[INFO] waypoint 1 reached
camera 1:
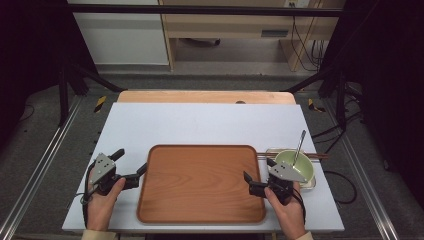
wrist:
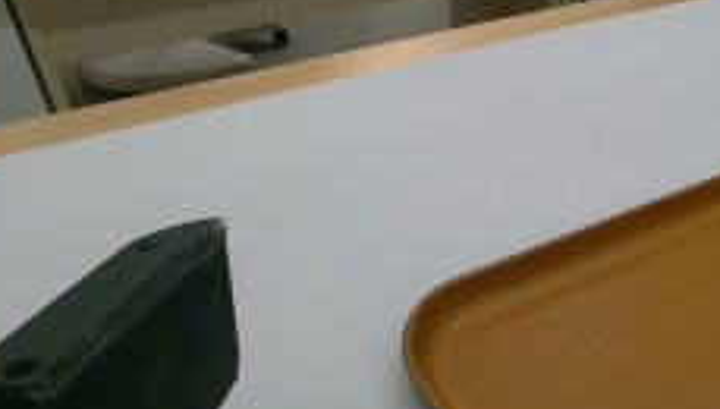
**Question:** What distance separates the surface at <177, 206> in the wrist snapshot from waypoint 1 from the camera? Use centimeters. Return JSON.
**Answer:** {"answer_cm": 31.9}

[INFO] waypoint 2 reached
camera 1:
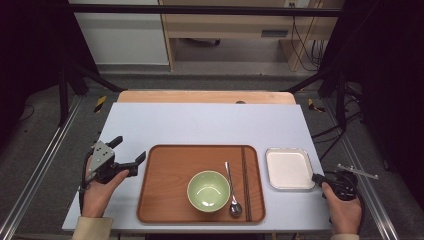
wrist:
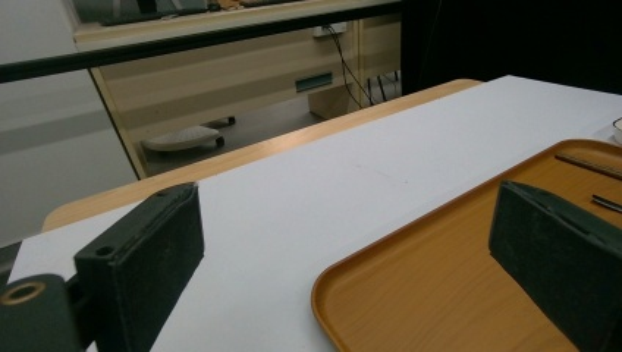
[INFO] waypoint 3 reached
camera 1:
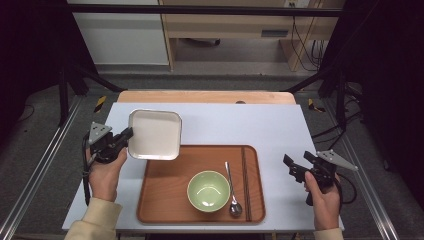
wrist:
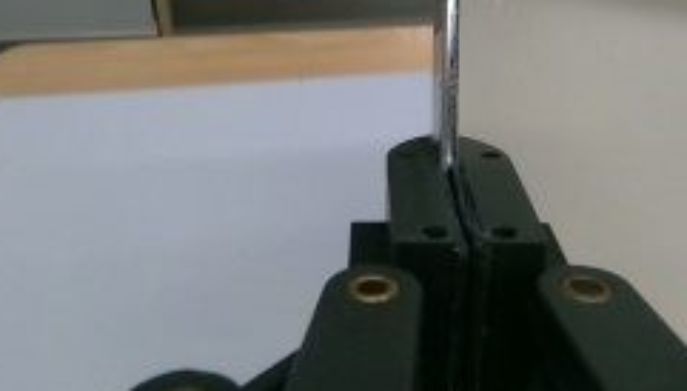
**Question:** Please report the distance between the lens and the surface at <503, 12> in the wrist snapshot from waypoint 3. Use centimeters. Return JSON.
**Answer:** {"answer_cm": 15.2}

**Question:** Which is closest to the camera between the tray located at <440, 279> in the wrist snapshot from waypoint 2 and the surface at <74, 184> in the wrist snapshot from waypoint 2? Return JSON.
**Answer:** {"answer": "tray located at <440, 279> in the wrist snapshot from waypoint 2"}

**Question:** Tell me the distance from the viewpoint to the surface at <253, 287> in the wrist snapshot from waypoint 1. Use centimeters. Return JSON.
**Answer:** {"answer_cm": 26.4}

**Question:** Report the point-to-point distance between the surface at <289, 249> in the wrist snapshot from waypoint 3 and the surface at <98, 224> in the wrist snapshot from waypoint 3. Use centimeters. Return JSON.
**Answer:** {"answer_cm": 9.2}

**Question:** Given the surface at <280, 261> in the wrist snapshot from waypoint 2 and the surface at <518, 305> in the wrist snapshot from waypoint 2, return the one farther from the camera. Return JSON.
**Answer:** {"answer": "surface at <280, 261> in the wrist snapshot from waypoint 2"}

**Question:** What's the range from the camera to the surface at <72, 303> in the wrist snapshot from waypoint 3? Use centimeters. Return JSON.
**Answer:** {"answer_cm": 27.1}

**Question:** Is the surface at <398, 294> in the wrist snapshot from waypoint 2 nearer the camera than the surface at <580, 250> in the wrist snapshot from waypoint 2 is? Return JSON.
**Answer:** {"answer": false}

